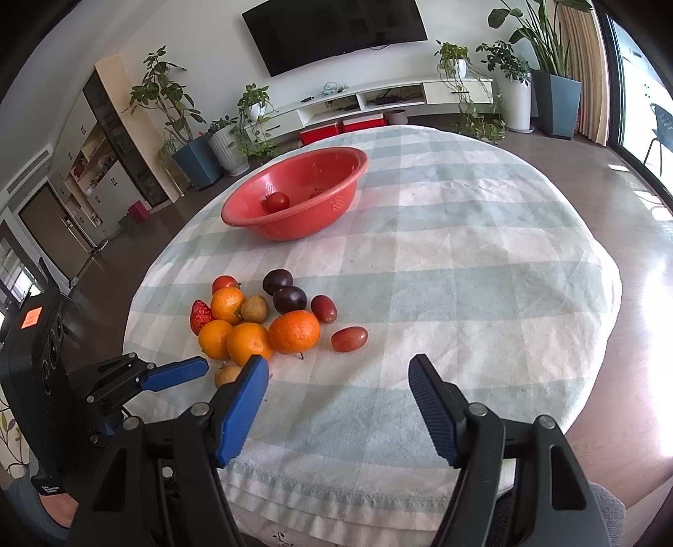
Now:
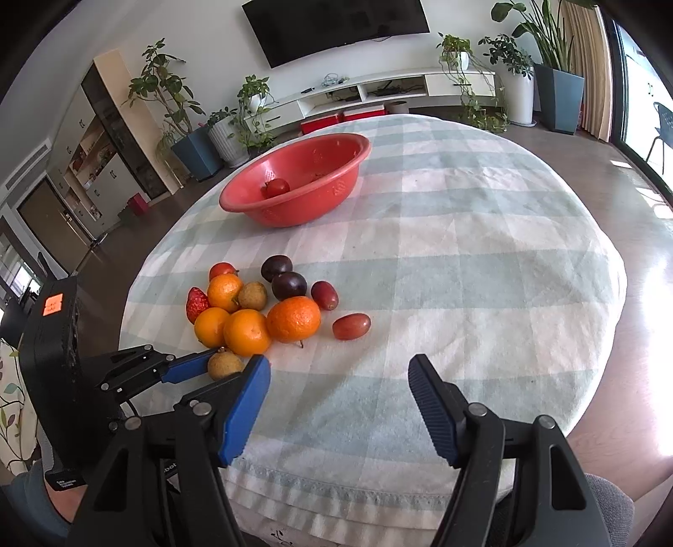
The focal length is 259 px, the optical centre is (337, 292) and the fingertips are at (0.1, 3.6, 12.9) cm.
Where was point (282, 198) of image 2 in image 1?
[282, 214]
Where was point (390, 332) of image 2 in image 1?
[386, 344]
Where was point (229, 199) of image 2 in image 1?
[230, 213]
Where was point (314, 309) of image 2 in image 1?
[314, 323]
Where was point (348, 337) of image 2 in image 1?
[346, 349]
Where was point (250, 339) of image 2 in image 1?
[252, 352]
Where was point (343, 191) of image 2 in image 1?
[341, 206]
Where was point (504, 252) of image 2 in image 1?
[498, 264]
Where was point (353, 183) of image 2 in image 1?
[351, 197]
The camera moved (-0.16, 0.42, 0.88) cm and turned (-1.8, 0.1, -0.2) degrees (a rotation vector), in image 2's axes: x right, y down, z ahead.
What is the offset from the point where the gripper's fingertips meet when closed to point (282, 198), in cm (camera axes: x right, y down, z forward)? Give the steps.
Match in image 1: (282, 214)
Lens distortion: small
With the camera's turn undone = (282, 214) rotated by (1.8, -0.1, 0.2) degrees = (281, 205)
Shift in y = 205 − 198 = 7 px, too small to triangulate
Depth ≈ 21.9 cm
Right of the camera ≈ -5.0 cm
Down from the camera ≈ -8.5 cm
From the fingertips = (right, down, depth) − fingertips = (-5.0, -8.5, 21.9) − (0.1, 3.6, 12.9) = (-5.1, -12.1, 9.0) cm
Between the fingers? no
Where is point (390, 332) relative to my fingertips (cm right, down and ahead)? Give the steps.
Match in image 1: (386, 344)
Lens distortion: small
With the camera's turn undone = (386, 344) rotated by (1.8, -0.1, 0.2) degrees = (385, 336)
Shift in x = 385 − 390 = -5 px, too small to triangulate
Depth ≈ 17.7 cm
Right of the camera = (x − centre x) × depth ÷ focal length = (390 − 337) × 17.7 ÷ 259 = 3.6 cm
Down from the camera = (y − centre y) × depth ÷ focal length = (332 − 292) × 17.7 ÷ 259 = 2.7 cm
From the fingertips = (right, down, depth) − fingertips = (3.6, 2.7, 17.7) − (0.1, 3.6, 12.9) = (3.5, -0.9, 4.8) cm
Between the fingers? no
